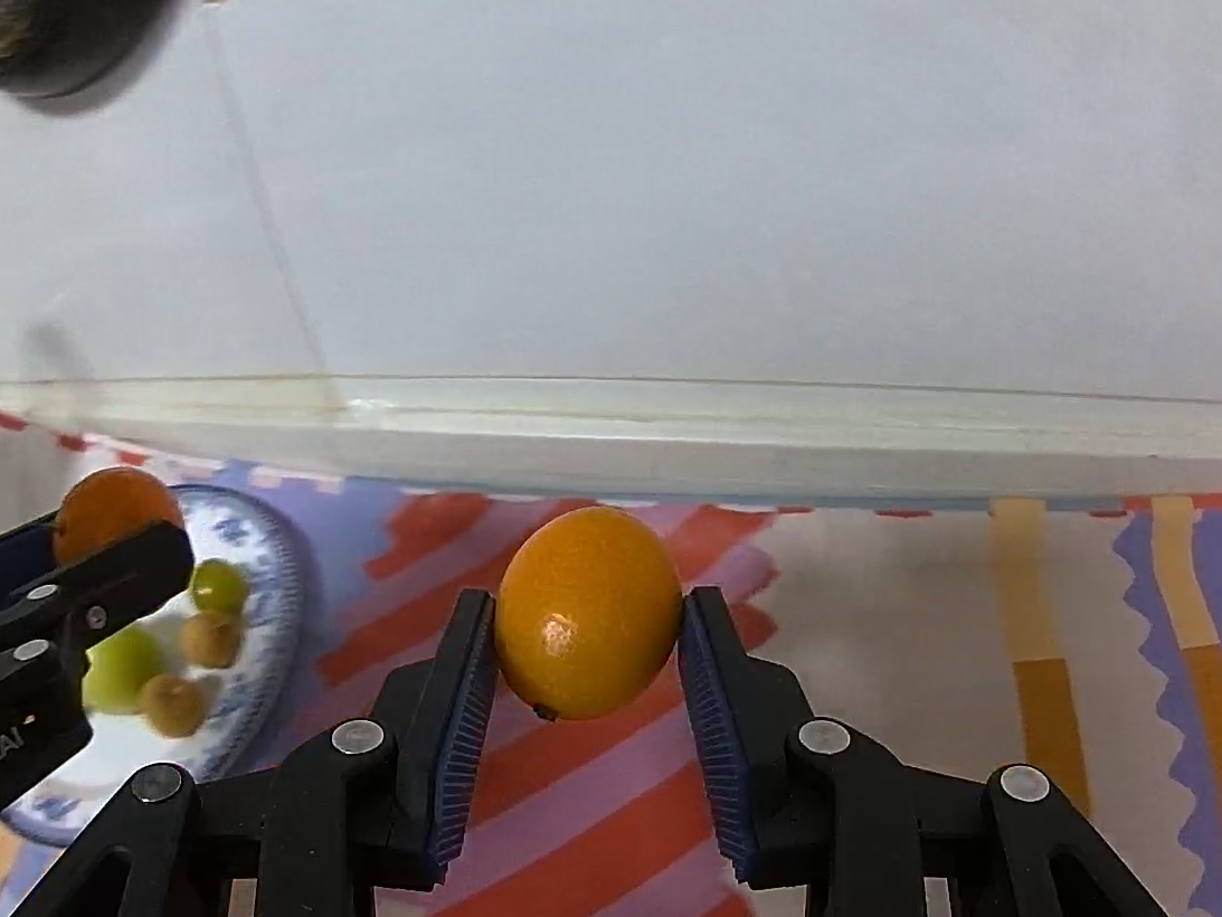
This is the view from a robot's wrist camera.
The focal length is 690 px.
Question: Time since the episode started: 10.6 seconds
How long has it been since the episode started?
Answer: It has been 10.6 seconds since the episode started.

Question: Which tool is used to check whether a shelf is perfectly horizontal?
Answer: A spirit level

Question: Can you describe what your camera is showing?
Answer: Black gripper jaws hold a round orange fruit above a colorful patterned cloth, with a blue-and-white plate of fruit and part of another gripper at the left and a plain whitish surface behind.

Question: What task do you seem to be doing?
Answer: I seem to be picking up and moving fruit.

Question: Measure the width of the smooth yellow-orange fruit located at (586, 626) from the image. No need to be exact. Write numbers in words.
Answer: Four centimetres.

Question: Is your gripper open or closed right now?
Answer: Closed on an object

